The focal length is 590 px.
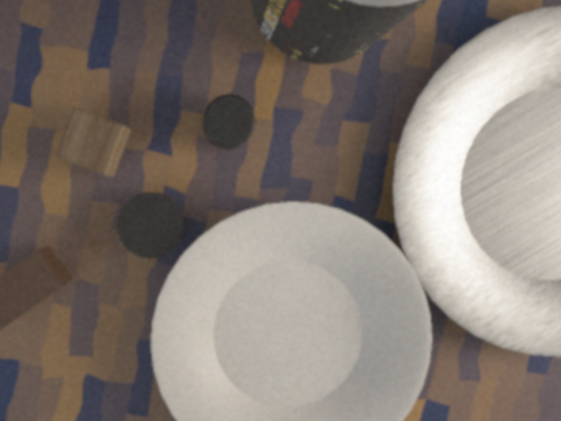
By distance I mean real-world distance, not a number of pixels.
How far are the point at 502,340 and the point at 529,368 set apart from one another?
3.4 centimetres

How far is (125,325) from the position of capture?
0.30 m

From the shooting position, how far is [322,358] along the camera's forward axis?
314 mm

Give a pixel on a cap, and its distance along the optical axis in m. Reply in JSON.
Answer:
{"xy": [149, 224], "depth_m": 0.289}

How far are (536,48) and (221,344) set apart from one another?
0.22 metres

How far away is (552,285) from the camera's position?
1.071ft

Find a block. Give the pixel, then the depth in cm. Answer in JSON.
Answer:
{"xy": [22, 286], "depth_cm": 27.4}

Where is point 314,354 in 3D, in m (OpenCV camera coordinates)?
(0.018, 0.077, 0.313)

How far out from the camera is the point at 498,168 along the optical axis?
0.32 meters

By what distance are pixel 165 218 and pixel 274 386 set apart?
0.11 m

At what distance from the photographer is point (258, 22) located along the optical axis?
29.4 centimetres

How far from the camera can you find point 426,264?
1.011ft

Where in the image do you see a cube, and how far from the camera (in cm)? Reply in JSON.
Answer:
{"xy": [94, 142], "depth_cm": 27.1}

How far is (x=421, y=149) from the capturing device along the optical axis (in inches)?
12.02

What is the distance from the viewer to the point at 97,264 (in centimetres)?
29.9

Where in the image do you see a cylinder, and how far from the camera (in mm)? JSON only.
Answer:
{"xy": [229, 121], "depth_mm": 278}

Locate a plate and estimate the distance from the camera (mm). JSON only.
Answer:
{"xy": [291, 339], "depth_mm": 311}

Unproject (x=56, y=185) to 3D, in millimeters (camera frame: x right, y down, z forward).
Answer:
(-116, -13, 294)
